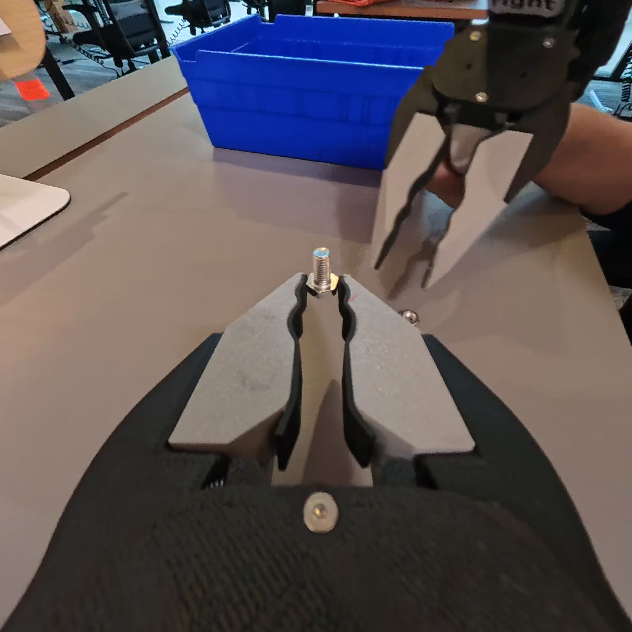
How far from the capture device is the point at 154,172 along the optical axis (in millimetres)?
353

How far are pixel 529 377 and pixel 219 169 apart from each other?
37.2cm

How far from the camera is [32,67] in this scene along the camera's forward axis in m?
0.244

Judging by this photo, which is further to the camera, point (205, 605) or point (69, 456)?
point (69, 456)

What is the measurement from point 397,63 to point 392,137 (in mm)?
328

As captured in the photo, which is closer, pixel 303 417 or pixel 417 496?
pixel 417 496

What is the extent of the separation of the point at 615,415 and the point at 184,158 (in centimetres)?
47.3

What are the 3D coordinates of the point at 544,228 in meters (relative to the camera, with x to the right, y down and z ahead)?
(0.218, -0.084, 0.275)

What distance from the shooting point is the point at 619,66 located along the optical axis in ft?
8.284

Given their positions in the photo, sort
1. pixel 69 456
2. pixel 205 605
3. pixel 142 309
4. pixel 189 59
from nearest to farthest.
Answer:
pixel 205 605 < pixel 69 456 < pixel 142 309 < pixel 189 59

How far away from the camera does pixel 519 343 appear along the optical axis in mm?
203

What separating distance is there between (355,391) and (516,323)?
19.2 cm

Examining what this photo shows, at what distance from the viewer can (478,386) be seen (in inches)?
3.03

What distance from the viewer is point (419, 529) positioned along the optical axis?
0.049m

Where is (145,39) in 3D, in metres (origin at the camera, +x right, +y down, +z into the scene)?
(-1.347, -2.196, 2.316)

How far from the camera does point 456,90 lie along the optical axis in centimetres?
17.3

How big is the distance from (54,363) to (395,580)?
0.245 metres

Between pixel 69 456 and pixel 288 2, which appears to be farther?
pixel 288 2

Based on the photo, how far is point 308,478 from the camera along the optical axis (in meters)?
0.160

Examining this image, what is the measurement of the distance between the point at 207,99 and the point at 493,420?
41.4 cm

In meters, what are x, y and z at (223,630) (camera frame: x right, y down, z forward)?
(-0.012, 0.040, 0.040)

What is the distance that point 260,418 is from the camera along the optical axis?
71 mm

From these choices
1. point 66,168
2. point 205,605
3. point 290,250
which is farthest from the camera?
point 66,168
